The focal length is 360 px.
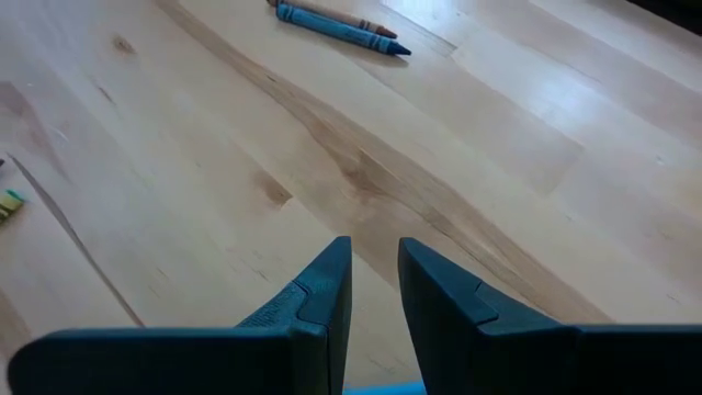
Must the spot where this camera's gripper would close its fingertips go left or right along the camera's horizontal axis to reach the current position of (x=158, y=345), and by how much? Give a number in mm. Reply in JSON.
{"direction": "left", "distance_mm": 29}

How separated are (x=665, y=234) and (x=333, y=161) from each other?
16.9 cm

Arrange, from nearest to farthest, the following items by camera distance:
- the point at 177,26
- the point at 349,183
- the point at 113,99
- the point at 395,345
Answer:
the point at 395,345 → the point at 349,183 → the point at 113,99 → the point at 177,26

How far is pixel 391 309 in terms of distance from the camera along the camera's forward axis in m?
0.157

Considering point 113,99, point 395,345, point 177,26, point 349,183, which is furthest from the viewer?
point 177,26

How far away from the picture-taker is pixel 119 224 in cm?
17.1

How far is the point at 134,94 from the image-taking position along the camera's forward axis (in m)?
0.207

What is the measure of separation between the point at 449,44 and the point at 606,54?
10.2 centimetres

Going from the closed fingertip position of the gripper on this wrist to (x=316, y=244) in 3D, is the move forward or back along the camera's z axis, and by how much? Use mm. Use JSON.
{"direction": "forward", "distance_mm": 60}

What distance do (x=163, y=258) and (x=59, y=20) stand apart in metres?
0.191

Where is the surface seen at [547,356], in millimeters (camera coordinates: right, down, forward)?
(24, 19, 43)

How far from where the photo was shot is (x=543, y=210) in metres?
0.180

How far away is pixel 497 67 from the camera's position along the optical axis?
22.3 centimetres

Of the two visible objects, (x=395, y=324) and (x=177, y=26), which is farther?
(x=177, y=26)

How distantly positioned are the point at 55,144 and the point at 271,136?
115 millimetres

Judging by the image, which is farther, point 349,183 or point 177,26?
point 177,26

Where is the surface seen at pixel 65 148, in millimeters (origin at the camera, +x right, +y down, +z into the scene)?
(-153, -26, 190)

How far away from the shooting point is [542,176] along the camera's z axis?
0.619 feet

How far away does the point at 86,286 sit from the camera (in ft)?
0.518

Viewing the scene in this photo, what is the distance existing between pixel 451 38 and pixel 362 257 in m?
0.159

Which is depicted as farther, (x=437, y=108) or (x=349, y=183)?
(x=437, y=108)

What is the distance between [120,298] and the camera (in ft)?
0.511

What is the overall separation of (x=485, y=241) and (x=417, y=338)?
95mm

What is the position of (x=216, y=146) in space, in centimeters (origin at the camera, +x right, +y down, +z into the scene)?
(-7.2, -2.7, 19.2)

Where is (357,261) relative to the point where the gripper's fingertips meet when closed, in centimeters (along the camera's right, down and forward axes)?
(-0.8, 1.1, 5.7)

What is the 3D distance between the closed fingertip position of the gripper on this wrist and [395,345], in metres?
0.060

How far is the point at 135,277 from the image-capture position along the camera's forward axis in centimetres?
16.0
